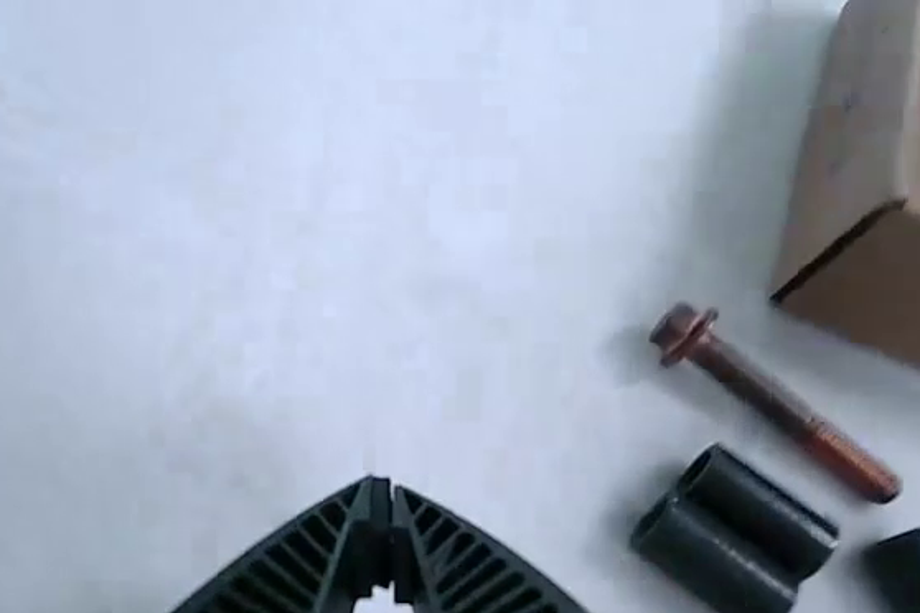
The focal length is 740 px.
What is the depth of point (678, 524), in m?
0.166
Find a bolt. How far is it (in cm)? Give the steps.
Position in the image: (772, 401)
Edge pixels: (661, 319), (896, 475)
Span in the image = √((896 − 661)² + (475 − 319)²) = 282 px
True span ≈ 7.1 cm
Depth = focal length × true span / span in the image = 740 × 7.1 / 282 = 18.6 cm
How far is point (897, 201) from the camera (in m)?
0.171
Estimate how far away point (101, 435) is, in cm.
17.3
